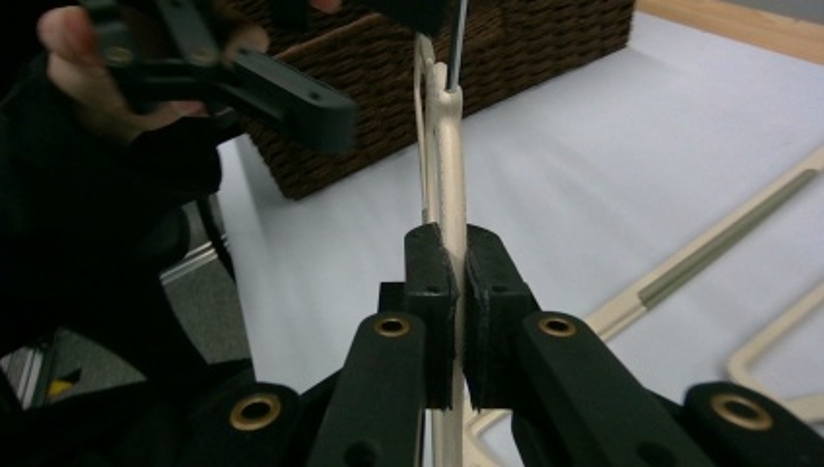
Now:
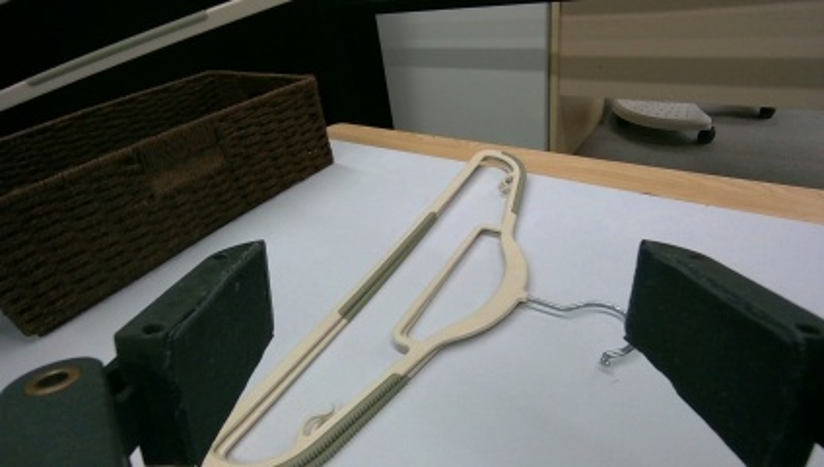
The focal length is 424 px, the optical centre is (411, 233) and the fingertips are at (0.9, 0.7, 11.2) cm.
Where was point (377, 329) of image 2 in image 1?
[697, 342]
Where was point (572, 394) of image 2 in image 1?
out of view
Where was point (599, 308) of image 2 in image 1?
out of view
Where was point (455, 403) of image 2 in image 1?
out of view
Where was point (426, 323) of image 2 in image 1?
[782, 363]
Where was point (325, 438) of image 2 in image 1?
out of view
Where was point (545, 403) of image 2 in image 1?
out of view
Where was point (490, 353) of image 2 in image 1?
out of view
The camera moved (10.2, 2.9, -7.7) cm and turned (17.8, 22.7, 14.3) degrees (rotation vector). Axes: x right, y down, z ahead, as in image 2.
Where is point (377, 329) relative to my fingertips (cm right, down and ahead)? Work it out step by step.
In image 1: (697, 342)
Lens distortion: small
Without the rotation = (697, 342) rotated by (-17.8, -22.7, -14.3) degrees = (543, 412)
Disparity in x = 543 - 377 = 166 px
Pixels from centre = 543 - 411 = 132 px
Depth = (focal length · move right - pixels from centre · move ahead) / disparity = (424 · 10.2 - 132 · (-7.7)) / 166 = (4324.8 - (-1016.4)) / 166 = 5341.2 / 166 = 32.2 cm
Right of the camera = (x - centre x) · depth / focal length = (377 - 411) · 32.2 / 424 = -2.6 cm
Down from the camera = (y - centre y) · depth / focal length = (329 - 233) · 32.2 / 424 = 7.3 cm
From the fingertips = (right, down, depth) - fingertips = (-2.6, 7.3, 32.2) - (0.9, 0.7, 11.2) = (-3.5, 6.6, 21.0) cm
Is that point where the fingertips would close? no
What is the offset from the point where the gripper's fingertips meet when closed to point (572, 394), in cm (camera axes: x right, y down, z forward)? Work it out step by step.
In image 1: out of view, so can't triangulate
Estimated depth ≈ 25.2 cm
Right of the camera = (x - centre x) · depth / focal length = (572 - 411) · 25.2 / 424 = 9.6 cm
Down from the camera = (y - centre y) · depth / focal length = (394 - 233) · 25.2 / 424 = 9.6 cm
From the fingertips = (right, down, depth) - fingertips = (9.6, 9.6, 25.2) - (0.9, 0.7, 11.2) = (8.7, 8.9, 14.0) cm
Is that point where the fingertips would close? no
